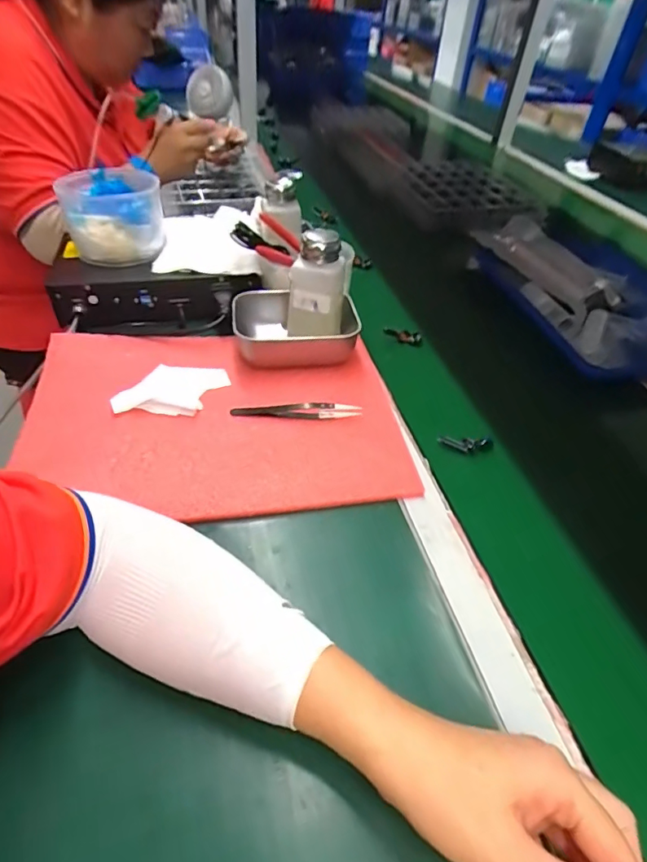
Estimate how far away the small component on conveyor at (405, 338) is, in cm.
60.0
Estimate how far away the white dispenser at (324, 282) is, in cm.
51.8
